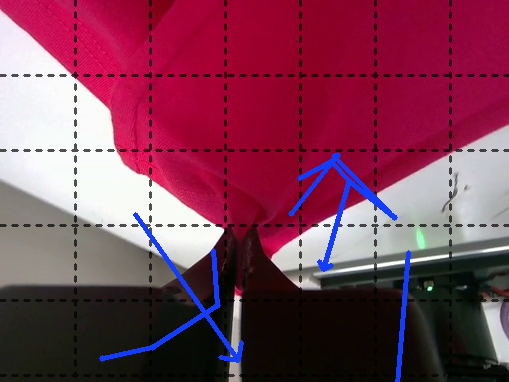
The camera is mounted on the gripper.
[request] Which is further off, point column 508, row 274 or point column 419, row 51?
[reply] point column 508, row 274
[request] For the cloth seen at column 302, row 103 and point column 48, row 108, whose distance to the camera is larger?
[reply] point column 48, row 108
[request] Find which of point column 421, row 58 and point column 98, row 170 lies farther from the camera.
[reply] point column 98, row 170
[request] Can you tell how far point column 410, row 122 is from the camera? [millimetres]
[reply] about 127 millimeters
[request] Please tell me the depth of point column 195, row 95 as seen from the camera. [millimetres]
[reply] about 119 millimeters
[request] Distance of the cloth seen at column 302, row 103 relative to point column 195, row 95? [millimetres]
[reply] about 41 millimeters
